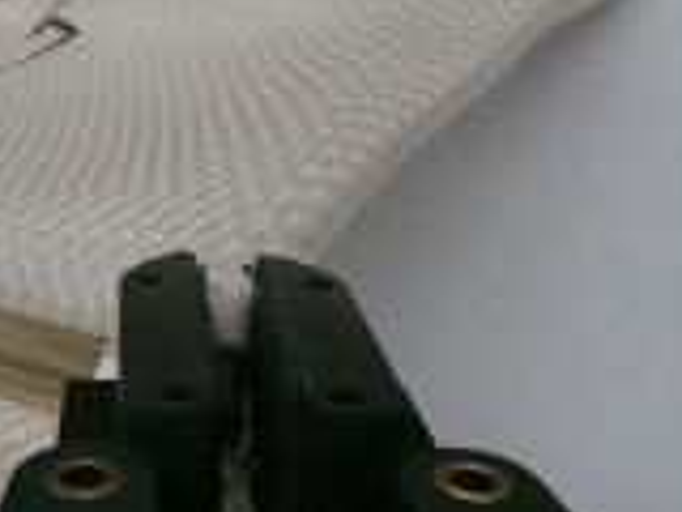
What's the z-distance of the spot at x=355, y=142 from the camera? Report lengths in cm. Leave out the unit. 15.6
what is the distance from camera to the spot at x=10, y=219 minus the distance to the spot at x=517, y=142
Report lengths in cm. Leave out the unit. -8.6
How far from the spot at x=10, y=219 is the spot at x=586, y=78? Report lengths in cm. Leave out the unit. 15.2
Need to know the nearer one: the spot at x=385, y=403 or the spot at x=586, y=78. spot at x=385, y=403
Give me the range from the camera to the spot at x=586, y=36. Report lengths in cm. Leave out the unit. 25.1
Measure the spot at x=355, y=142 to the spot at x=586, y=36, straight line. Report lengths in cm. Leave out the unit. 11.7
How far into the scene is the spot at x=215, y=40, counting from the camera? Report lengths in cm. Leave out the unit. 21.7
